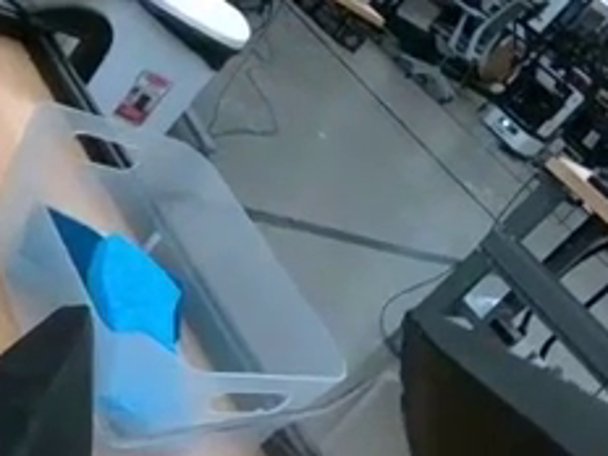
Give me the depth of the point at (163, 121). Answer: 2.351 m.
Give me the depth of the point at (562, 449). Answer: 0.075 m.
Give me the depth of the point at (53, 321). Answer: 0.096 m.
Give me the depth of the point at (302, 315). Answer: 0.482 m.
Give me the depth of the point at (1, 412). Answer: 0.071 m.
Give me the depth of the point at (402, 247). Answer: 3.776 m.
